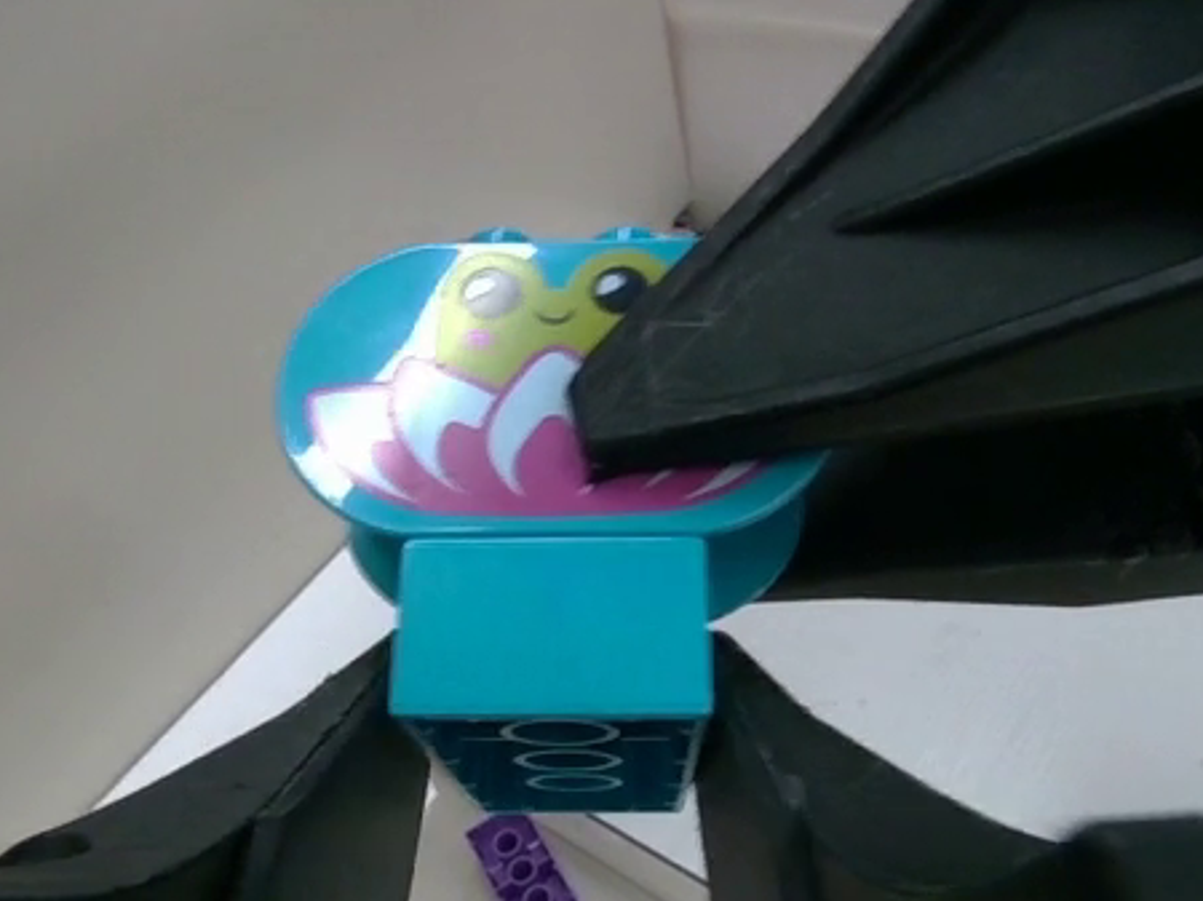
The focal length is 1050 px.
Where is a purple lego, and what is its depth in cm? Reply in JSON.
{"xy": [527, 883], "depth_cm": 46.1}
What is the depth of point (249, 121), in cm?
49.9
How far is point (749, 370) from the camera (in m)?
0.108
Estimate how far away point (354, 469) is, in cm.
11.5
